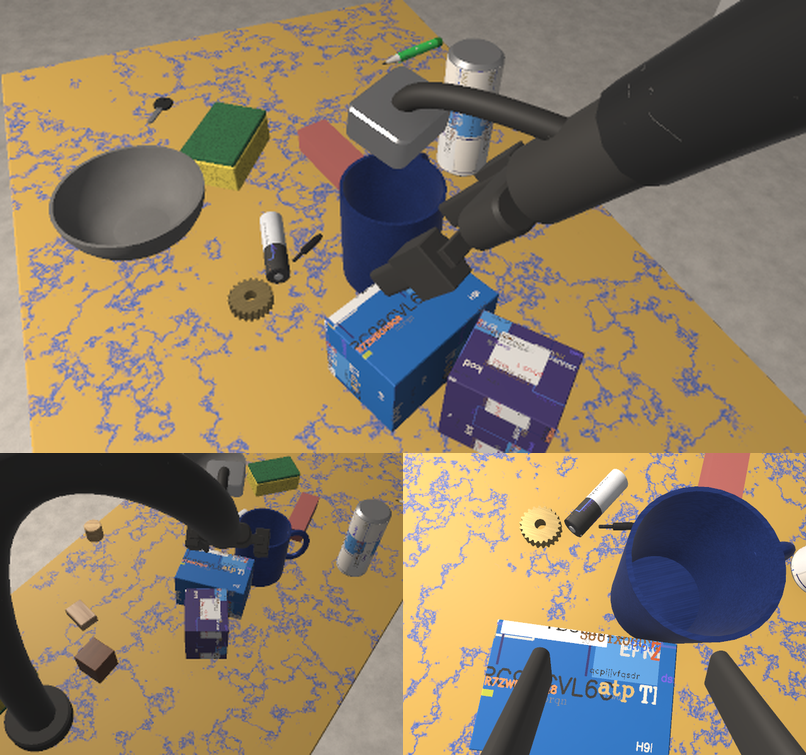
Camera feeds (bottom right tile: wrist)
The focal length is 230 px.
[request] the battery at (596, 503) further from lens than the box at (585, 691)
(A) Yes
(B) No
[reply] A
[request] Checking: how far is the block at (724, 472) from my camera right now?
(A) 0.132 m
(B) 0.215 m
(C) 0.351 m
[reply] B
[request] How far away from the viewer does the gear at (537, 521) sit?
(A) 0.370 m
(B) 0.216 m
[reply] B
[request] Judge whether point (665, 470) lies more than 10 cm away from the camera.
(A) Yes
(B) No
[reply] A
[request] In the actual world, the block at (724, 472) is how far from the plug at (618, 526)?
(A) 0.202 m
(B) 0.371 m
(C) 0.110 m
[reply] C
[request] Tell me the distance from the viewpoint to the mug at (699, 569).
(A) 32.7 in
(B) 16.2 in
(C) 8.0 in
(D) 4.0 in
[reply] C
